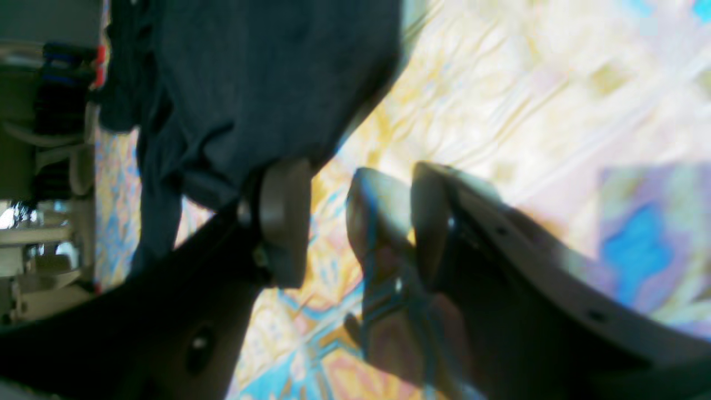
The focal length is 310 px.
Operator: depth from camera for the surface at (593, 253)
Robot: 9 cm.
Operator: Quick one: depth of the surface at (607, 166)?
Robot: 8 cm.
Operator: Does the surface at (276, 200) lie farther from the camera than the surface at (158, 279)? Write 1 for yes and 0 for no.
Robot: 1
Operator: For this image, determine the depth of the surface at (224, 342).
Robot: 7 cm.
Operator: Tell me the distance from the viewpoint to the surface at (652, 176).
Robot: 8 cm.
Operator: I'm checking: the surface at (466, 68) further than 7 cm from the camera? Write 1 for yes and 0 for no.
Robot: 1
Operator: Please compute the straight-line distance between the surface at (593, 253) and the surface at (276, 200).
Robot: 9 cm.
